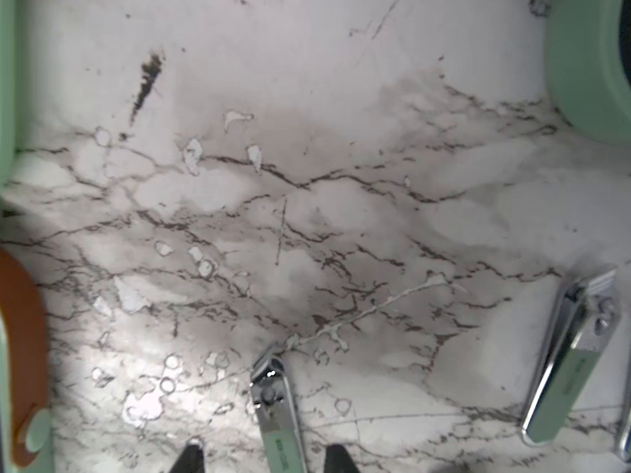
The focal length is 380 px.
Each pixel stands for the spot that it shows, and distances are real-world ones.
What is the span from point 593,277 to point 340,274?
0.080 m

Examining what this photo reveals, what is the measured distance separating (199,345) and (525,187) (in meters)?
0.114

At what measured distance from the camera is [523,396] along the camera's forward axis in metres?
0.138

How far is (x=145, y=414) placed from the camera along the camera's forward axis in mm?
118

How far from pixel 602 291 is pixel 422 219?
0.191ft

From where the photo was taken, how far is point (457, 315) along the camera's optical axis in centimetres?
13.1

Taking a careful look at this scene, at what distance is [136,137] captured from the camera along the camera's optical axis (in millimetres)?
108

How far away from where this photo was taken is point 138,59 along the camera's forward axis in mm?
105

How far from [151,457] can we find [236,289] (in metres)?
0.064

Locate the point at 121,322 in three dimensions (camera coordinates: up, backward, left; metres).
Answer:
(-0.026, -0.113, 0.064)

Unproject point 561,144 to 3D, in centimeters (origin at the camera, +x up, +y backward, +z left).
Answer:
(2.6, -12.7, -7.4)

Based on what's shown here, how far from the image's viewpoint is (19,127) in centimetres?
10.2

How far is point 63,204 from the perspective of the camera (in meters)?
0.106

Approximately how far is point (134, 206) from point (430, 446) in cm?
12.7

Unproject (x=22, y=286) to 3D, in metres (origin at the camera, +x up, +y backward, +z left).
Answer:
(-0.014, -0.100, 0.087)

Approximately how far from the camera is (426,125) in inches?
4.75

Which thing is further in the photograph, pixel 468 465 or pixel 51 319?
pixel 468 465

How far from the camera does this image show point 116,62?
105 mm

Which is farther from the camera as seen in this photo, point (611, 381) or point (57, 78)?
point (611, 381)

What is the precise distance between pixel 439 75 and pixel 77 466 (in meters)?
0.168
